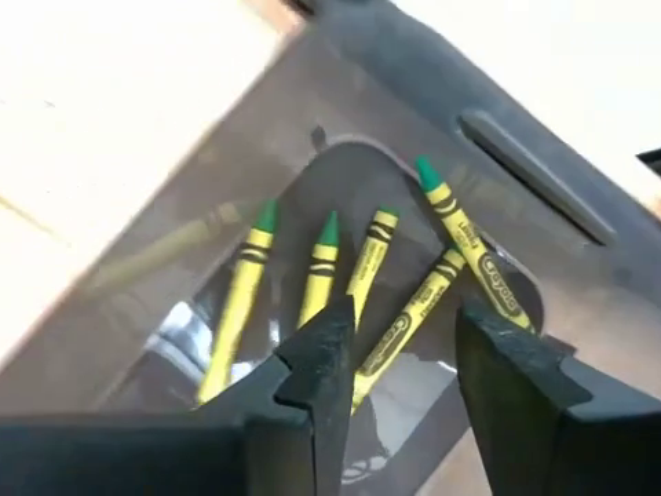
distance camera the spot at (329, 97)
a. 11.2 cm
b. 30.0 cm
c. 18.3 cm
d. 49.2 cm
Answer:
c.
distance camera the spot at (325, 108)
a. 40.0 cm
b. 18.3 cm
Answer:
b.
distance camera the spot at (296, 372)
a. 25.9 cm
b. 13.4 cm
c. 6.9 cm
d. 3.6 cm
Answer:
c.
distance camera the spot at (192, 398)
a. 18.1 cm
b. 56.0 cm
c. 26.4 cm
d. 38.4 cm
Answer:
a.
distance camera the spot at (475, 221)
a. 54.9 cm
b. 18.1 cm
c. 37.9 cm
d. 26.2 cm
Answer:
b.
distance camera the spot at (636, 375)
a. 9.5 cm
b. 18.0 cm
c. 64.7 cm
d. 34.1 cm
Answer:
b.
